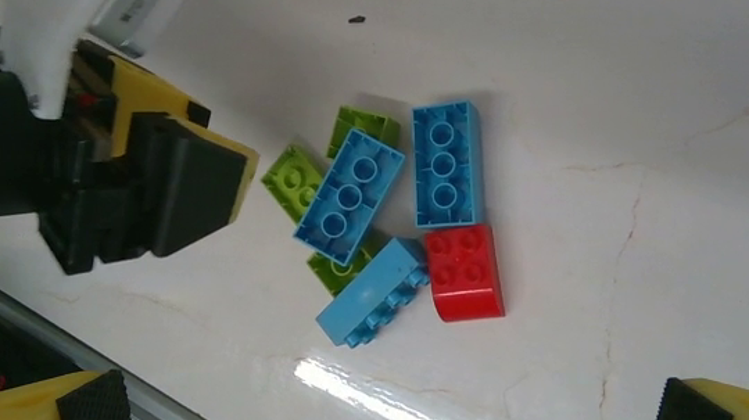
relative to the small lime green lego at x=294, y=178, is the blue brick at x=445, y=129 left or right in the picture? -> right
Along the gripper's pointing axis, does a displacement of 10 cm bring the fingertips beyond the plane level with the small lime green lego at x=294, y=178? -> nope
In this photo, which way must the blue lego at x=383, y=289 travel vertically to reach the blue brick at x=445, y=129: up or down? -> up
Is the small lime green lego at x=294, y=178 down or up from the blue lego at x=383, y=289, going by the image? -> up
